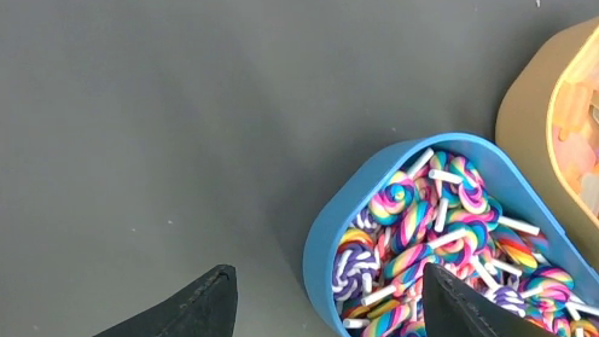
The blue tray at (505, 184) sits 4in from the gripper's fingertips.
